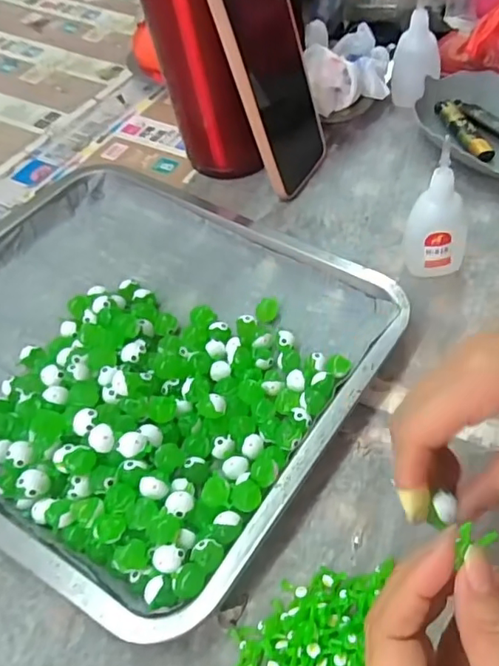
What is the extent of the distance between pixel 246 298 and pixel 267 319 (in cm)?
2.9

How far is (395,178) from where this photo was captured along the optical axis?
0.464m

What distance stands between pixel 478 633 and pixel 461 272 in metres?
0.278

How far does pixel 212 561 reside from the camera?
0.886 ft

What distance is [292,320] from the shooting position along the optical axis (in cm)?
38.0

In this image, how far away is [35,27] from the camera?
0.712 meters

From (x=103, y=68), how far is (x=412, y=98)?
328 millimetres

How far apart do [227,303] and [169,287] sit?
46 millimetres

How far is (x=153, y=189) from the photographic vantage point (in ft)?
1.535

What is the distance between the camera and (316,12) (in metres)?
0.501

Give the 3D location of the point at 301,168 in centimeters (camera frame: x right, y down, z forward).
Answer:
(6.2, -15.9, 55.0)

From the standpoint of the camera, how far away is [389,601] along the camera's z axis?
0.178m

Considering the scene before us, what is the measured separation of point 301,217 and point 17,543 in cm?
29.7

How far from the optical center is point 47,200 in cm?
47.8

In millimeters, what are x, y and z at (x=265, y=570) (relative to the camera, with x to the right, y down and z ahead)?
(13, 127, 280)

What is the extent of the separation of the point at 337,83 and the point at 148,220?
0.199 m

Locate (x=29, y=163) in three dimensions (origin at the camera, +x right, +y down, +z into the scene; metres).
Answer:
(-0.180, -0.144, 0.547)

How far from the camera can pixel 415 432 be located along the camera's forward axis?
199mm
